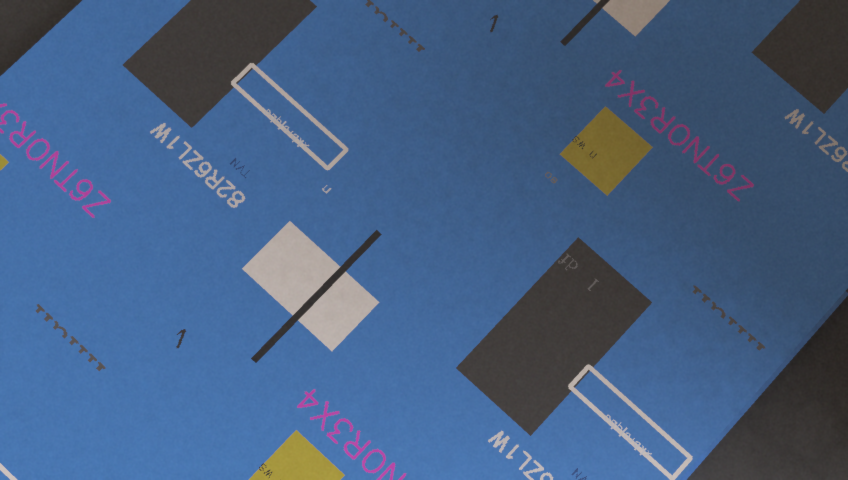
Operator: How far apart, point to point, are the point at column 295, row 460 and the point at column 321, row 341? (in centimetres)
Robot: Somewhere around 2.4 centimetres.
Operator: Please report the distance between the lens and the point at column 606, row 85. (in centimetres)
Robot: 37.1 centimetres from the camera.
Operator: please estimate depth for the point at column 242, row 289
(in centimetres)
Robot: About 35.5 centimetres from the camera.
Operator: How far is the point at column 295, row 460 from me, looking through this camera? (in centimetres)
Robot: Close to 34.6 centimetres.
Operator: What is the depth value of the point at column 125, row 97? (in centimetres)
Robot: 36.5 centimetres from the camera.
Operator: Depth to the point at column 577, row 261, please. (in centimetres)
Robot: Somewhere near 36.1 centimetres.
